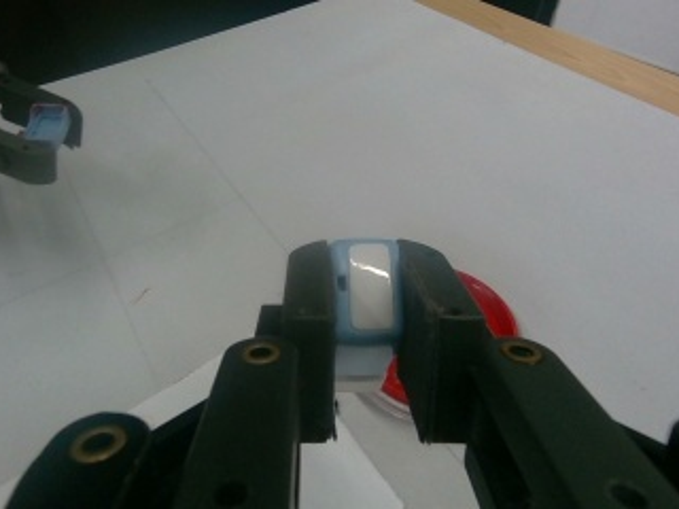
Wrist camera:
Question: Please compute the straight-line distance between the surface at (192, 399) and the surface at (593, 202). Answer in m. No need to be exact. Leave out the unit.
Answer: 0.25

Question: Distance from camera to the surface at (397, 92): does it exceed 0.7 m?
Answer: no

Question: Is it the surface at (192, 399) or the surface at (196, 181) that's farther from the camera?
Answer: surface at (196, 181)

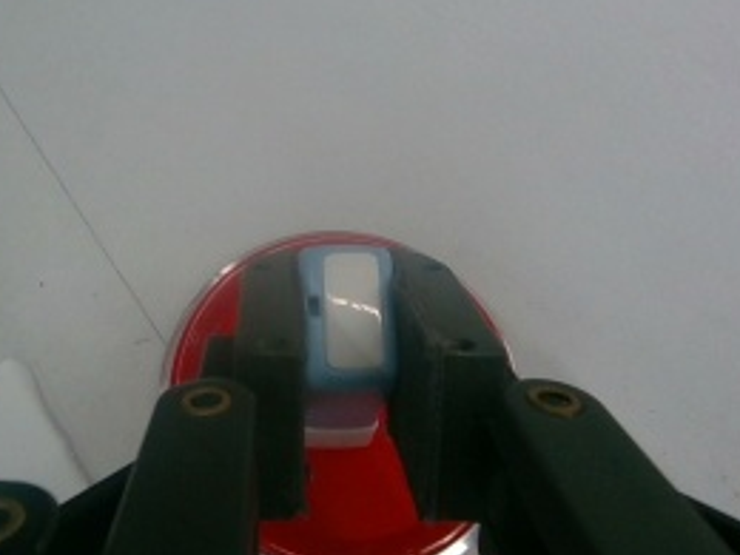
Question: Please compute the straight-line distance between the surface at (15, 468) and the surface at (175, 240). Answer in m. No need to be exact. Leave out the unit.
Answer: 0.07

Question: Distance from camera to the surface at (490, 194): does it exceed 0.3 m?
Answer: no

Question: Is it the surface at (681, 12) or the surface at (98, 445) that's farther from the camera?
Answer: surface at (681, 12)

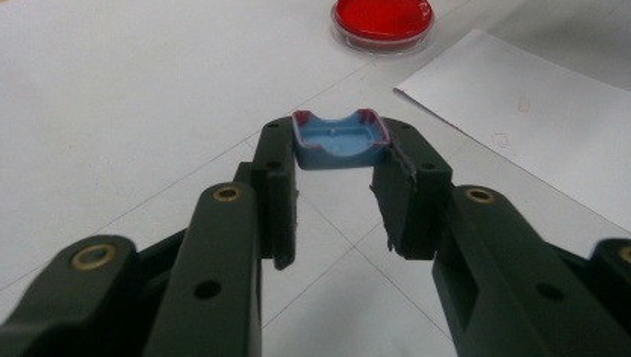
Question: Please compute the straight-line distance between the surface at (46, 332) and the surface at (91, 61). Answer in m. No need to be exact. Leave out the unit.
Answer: 0.27

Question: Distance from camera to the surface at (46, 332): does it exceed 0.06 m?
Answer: no

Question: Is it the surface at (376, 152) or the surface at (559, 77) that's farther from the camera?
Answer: surface at (559, 77)

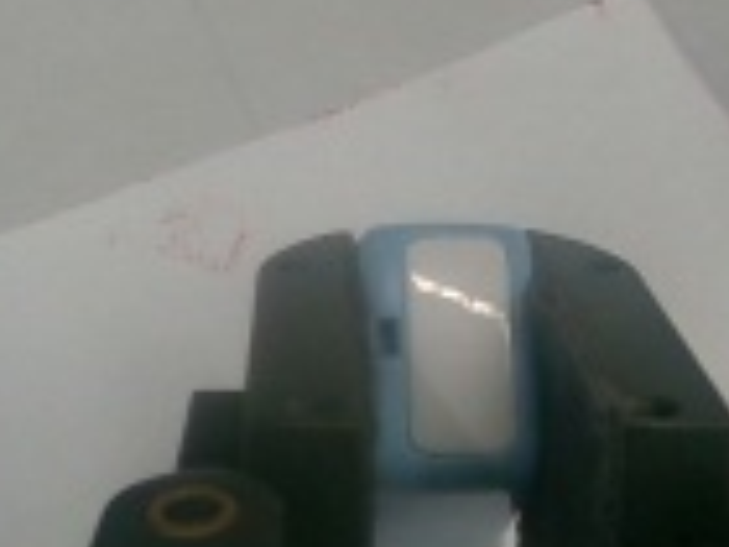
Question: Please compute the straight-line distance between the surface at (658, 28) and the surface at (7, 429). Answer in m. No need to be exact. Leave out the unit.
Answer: 0.11

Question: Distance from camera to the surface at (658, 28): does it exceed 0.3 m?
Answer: no

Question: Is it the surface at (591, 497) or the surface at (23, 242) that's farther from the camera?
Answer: surface at (23, 242)

